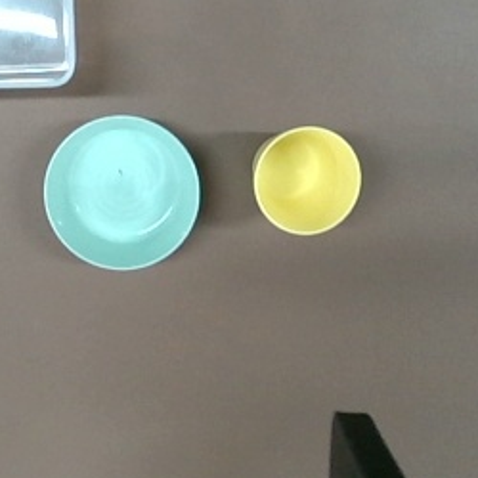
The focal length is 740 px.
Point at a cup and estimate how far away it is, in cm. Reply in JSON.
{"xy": [308, 169], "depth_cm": 59.0}
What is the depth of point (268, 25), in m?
0.59
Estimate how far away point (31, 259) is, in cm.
61.7
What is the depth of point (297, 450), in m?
0.64
